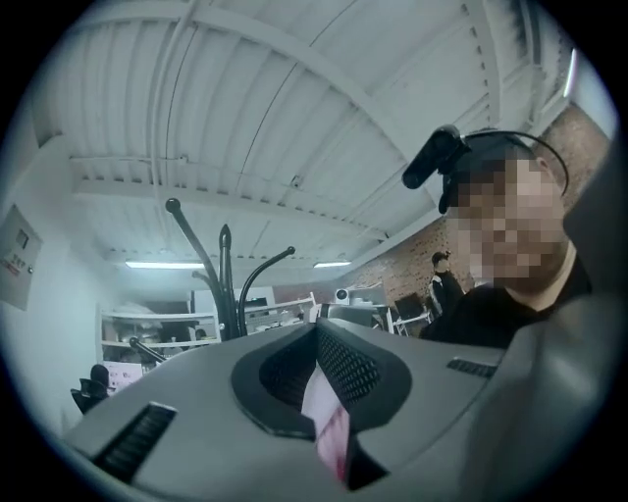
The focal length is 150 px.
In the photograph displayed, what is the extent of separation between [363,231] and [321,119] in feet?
7.40

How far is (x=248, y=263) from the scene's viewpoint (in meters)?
2.76

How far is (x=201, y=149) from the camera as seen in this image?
92.3 centimetres

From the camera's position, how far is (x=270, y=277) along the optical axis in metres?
3.31

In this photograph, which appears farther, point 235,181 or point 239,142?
point 235,181

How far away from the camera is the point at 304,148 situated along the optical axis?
4.134 feet

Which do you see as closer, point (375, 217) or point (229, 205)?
point (229, 205)

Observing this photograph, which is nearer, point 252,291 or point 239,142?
point 239,142

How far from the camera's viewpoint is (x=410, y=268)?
10.264 ft

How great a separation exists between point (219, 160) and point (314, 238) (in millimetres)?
2091

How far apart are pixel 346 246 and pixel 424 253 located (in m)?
1.86

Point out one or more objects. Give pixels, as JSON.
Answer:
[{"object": "coat rack", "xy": [223, 283]}]

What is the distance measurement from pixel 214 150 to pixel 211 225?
3.508 feet

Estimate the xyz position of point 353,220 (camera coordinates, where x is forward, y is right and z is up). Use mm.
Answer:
(2693, 733, 532)

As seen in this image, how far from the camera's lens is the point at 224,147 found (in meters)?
1.00

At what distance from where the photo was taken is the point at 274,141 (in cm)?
111.6

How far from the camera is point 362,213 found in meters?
2.56

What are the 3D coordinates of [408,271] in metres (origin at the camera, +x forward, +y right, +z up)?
(3.158, 2.247, -0.548)
